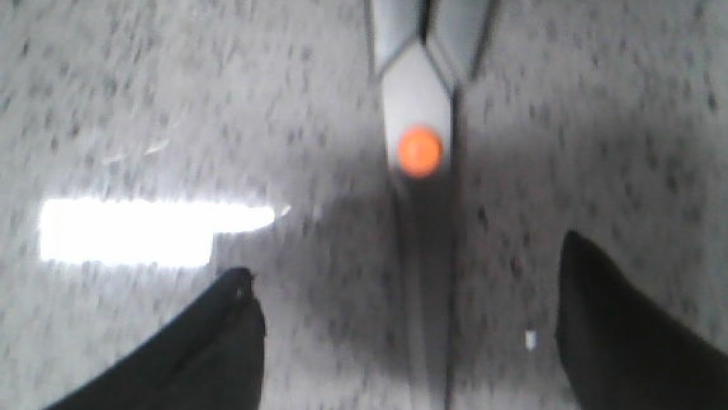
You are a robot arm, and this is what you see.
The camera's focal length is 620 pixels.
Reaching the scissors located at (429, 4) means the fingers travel 0 centimeters to the right, 5 centimeters up and 4 centimeters forward.
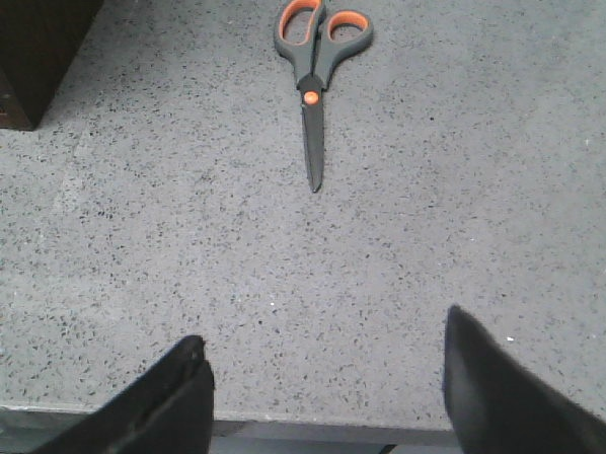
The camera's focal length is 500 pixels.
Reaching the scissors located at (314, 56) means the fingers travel 1 centimeter to the left, 6 centimeters up and 31 centimeters forward.
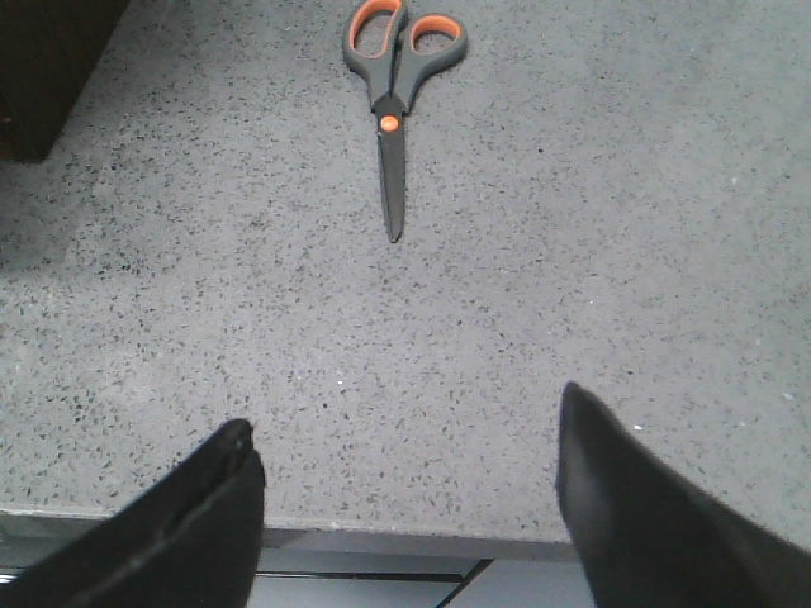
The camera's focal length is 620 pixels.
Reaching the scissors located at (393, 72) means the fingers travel 1 centimeter to the left, 6 centimeters up and 31 centimeters forward.
